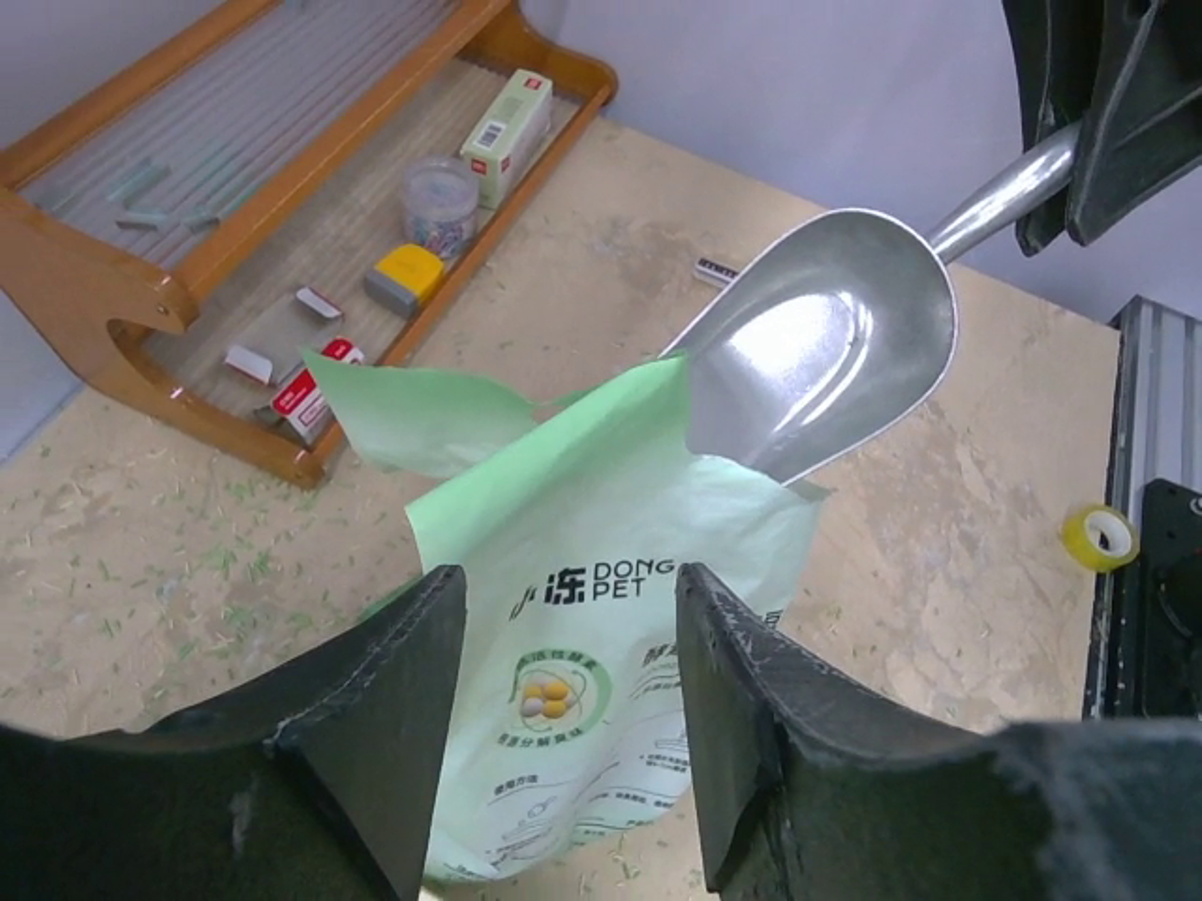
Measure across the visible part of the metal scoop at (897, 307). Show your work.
Actual size ≈ 7.1 cm
Edges: (834, 211), (942, 374)
Apparent size = √((942 - 834)² + (374 - 211)²) = 196 px
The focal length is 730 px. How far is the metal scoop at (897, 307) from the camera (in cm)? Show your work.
Depth = focal length × actual size / apparent size = 730 × 7.1 / 196 = 26.4 cm
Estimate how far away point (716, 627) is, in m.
0.107
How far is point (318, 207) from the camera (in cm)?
59.9
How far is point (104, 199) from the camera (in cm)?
37.9
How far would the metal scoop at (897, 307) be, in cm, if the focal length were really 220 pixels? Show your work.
Depth = focal length × actual size / apparent size = 220 × 7.1 / 196 = 8.0 cm
